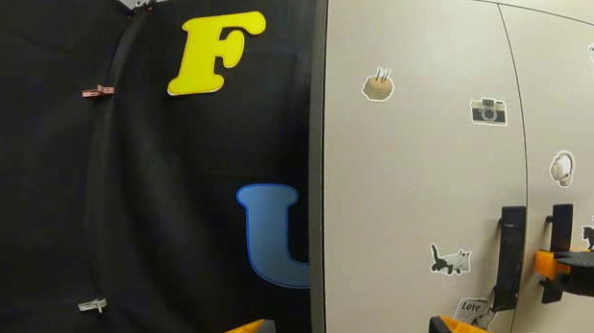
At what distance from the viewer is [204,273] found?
2.489ft

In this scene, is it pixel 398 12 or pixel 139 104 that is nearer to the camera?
pixel 398 12

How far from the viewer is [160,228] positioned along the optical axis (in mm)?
758

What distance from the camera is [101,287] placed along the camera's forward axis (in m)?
0.70

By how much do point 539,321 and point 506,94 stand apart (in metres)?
0.35

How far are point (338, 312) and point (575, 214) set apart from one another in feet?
1.11

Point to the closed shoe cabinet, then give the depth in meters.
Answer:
[407,214], 0.322 meters

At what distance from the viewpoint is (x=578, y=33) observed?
0.925 ft

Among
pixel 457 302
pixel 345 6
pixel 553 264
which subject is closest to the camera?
pixel 553 264

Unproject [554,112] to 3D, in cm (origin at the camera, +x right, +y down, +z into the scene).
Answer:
(32.4, -8.6, 28.8)

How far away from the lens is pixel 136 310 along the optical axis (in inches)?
28.63

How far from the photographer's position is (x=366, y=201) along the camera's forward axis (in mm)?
333

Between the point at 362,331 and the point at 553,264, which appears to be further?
the point at 362,331

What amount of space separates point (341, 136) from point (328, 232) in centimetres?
12.5

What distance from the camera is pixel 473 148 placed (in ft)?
1.02

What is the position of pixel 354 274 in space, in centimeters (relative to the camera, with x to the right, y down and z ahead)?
(6.3, 14.2, 32.9)

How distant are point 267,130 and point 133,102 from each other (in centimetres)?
41.2

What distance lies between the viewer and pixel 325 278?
336mm
